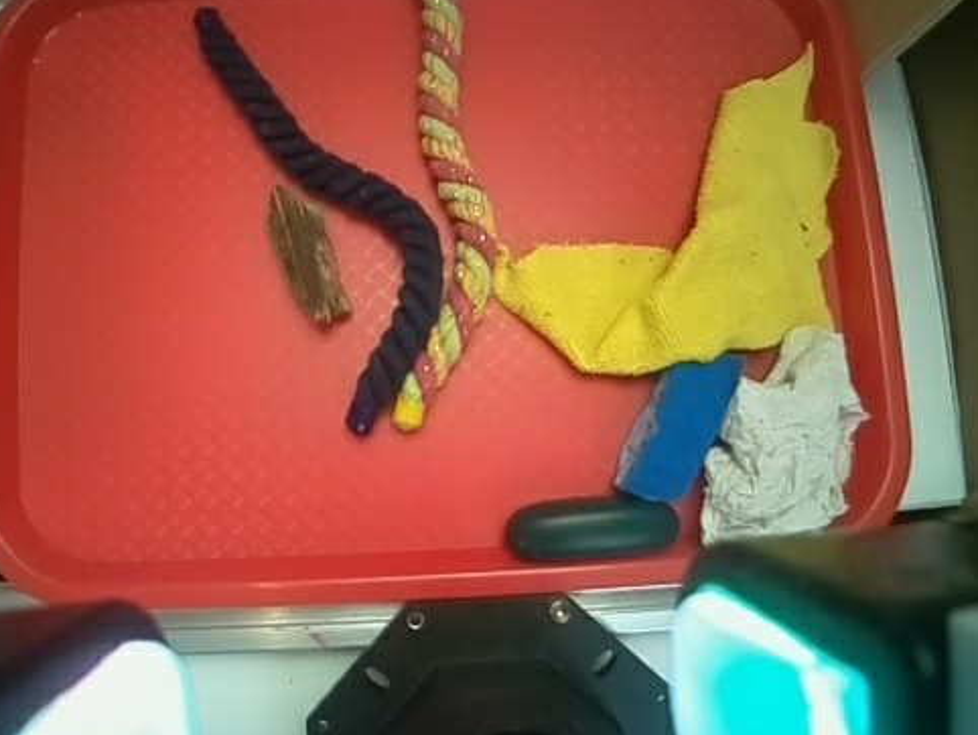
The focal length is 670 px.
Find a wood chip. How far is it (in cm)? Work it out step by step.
Position in the image: (311, 254)
Edge pixels: (283, 185), (329, 324)
Size in the image = sqrt((329 - 283)^2 + (324 - 185)^2) = 146 px
Actual size ≈ 6.6 cm
Distance = focal length * actual size / size in the image = 670 * 6.6 / 146 = 30.3 cm
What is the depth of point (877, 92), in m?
0.317
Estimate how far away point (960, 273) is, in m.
0.301
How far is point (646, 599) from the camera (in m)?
0.288
